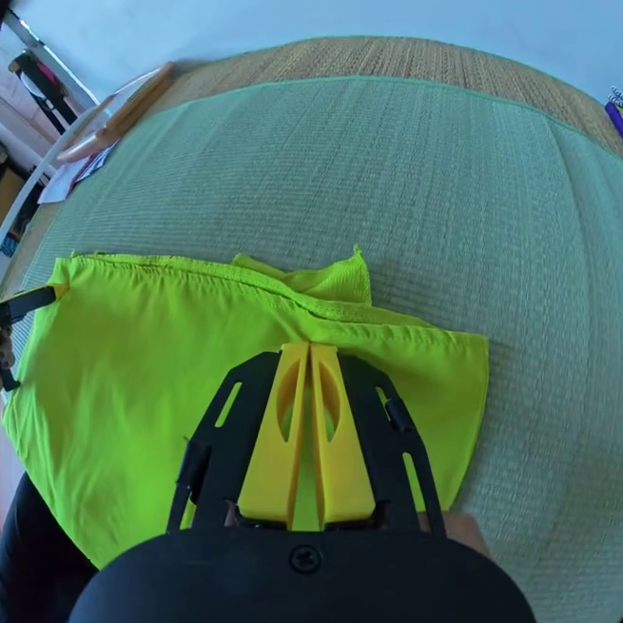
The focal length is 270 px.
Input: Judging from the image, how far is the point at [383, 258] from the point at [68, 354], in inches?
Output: 25
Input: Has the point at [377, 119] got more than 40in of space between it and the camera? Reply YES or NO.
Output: NO
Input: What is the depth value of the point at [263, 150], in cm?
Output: 49
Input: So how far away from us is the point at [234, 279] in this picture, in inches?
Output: 15
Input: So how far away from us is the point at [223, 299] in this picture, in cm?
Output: 37
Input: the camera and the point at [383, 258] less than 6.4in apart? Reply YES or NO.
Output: NO
